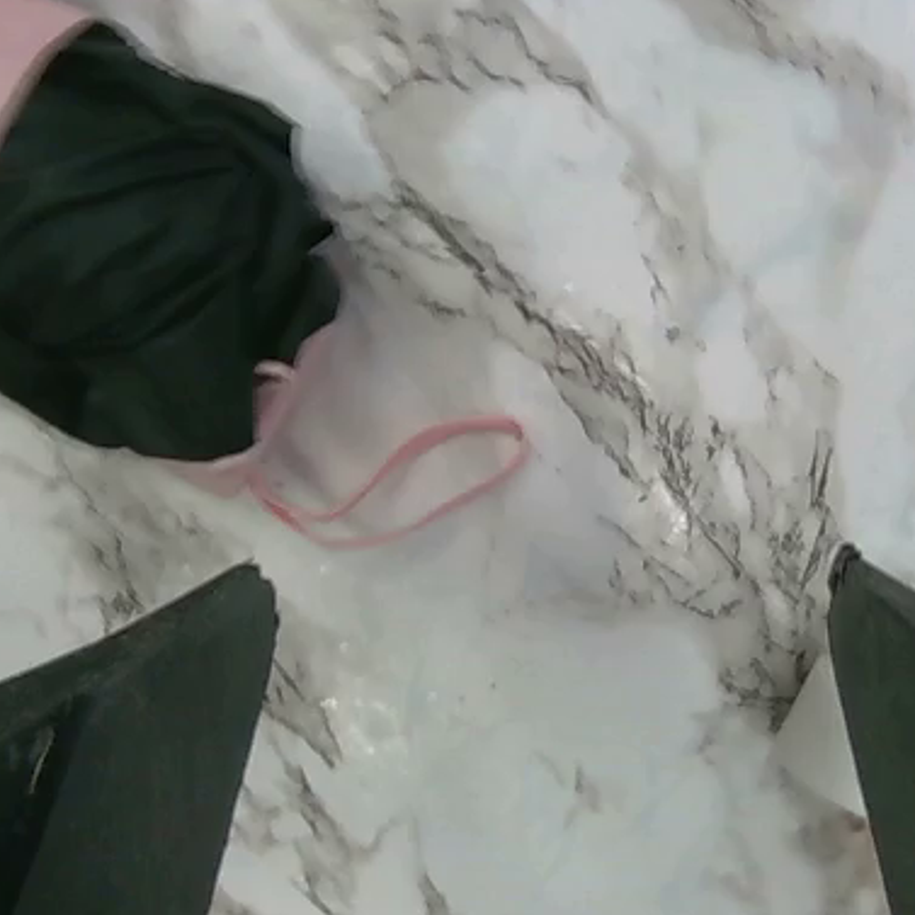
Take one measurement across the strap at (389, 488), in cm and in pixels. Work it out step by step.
Physical size ~ 6.5 cm
Opposite edges: (279, 517), (531, 453)
Apparent size = sqrt((531 - 279)**2 + (517 - 453)**2) = 260 px
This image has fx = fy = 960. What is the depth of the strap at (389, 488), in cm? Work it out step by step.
Distance from the camera = focal length * physical size / apparent size = 960 * 6.5 / 260 = 24.0 cm
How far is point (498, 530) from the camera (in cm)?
24.6
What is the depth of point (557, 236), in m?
0.24
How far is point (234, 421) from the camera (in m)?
0.20
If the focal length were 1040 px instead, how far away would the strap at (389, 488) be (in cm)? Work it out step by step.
Distance from the camera = focal length * physical size / apparent size = 1040 * 6.5 / 260 = 26.0 cm
